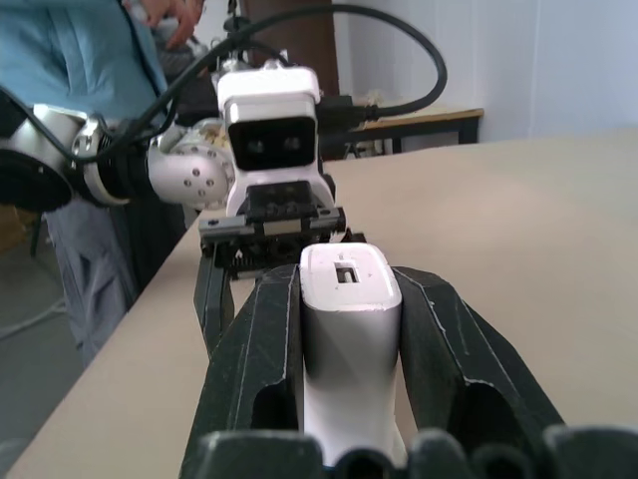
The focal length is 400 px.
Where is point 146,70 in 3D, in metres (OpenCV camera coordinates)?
(-0.374, -0.375, 0.867)

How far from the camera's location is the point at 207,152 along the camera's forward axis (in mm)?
294

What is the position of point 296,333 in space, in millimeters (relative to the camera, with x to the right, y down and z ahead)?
(-3, 17, 71)

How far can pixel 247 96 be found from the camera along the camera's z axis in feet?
0.561

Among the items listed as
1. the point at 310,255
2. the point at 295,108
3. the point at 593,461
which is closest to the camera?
the point at 593,461

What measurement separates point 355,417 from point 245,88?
0.141 metres

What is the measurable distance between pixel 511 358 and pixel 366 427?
4.7 centimetres

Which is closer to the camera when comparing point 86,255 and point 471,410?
point 471,410

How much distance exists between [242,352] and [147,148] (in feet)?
0.916

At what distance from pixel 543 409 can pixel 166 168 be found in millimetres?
291

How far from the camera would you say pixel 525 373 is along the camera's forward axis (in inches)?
2.40

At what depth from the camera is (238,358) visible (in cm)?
6.2

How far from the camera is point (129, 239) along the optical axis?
87.6cm

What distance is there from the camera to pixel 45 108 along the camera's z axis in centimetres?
29.7

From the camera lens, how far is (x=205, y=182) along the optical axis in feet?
0.985

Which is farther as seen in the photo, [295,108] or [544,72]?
[544,72]

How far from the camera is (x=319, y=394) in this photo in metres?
0.090

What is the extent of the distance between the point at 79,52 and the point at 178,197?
622 millimetres

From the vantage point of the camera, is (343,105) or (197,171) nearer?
(343,105)

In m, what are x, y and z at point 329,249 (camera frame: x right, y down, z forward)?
(0.004, 0.003, 0.100)

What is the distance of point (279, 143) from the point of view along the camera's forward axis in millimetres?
185

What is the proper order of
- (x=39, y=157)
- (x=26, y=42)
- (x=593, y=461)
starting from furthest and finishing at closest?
1. (x=26, y=42)
2. (x=39, y=157)
3. (x=593, y=461)

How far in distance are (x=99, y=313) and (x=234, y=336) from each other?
94.0 centimetres
